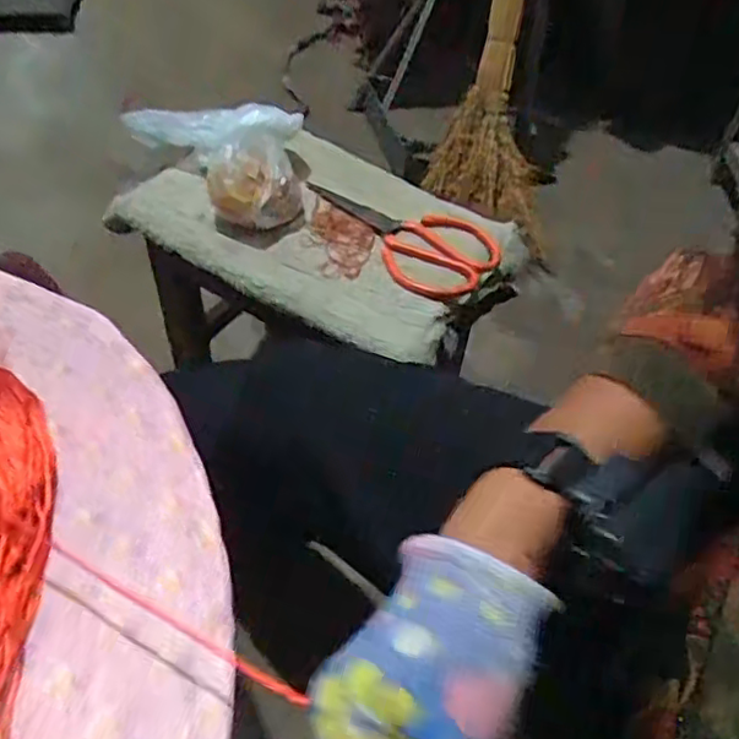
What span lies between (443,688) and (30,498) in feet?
0.947

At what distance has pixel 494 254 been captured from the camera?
0.653m

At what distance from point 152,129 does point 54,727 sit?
1.772 feet

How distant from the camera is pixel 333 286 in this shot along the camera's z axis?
2.072 ft

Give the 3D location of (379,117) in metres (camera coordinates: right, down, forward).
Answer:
(0.018, -0.450, 1.310)

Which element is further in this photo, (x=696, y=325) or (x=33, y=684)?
(x=33, y=684)

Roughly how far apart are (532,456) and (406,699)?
1.381ft

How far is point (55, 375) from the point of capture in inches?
20.09

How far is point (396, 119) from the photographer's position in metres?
1.328

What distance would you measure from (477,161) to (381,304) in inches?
20.45

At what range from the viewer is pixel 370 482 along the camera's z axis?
67.6 cm

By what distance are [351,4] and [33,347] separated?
1.228 meters

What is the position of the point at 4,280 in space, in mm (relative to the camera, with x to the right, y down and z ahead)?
(-285, -70, 574)

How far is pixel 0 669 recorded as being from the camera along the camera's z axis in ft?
1.177

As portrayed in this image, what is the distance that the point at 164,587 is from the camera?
40.5 centimetres

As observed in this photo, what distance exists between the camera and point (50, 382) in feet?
1.658

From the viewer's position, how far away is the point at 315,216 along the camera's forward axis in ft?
2.197

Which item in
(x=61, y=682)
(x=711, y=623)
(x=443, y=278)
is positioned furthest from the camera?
(x=443, y=278)

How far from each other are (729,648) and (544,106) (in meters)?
1.117

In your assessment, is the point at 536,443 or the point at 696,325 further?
the point at 536,443

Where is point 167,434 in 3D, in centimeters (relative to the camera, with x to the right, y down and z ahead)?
(-13.4, 4.3, 48.2)

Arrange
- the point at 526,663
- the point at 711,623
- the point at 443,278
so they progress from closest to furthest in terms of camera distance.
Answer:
the point at 526,663
the point at 711,623
the point at 443,278

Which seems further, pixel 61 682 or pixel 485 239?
pixel 485 239
